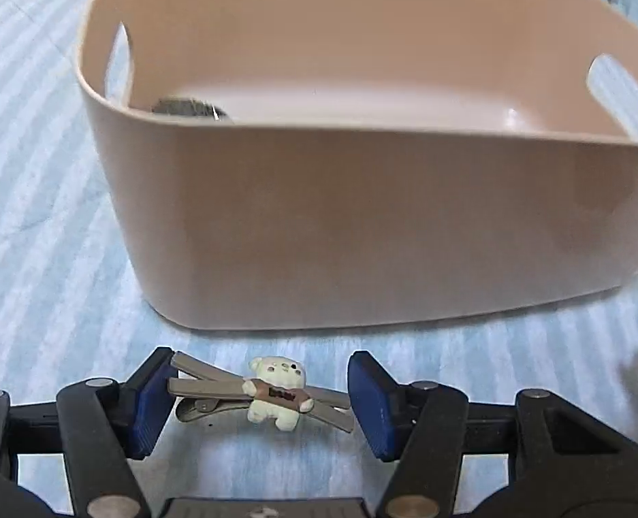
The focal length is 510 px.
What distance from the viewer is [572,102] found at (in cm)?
30.7

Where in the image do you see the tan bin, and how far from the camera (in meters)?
(400, 244), 0.163 meters

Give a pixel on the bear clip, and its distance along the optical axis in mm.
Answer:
(260, 398), 137 mm

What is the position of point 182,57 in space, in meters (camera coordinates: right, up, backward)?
(-0.080, 0.121, -0.280)

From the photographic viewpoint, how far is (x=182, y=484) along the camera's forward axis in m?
0.165

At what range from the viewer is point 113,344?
0.633ft

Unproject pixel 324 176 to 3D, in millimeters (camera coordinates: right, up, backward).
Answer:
(2, 21, -131)

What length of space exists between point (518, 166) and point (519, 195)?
0.049 feet

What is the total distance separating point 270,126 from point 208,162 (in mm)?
19

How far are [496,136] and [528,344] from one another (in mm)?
139

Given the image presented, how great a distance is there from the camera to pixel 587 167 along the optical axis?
146mm

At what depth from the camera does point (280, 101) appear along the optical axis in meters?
0.314

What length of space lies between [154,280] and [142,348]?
0.036 metres

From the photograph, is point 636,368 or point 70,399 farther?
point 636,368

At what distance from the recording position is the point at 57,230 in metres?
0.220

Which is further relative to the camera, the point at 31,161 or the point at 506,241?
the point at 31,161

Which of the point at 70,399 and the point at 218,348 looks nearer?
the point at 70,399

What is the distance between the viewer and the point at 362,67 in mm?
320

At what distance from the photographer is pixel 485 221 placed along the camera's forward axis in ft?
0.527
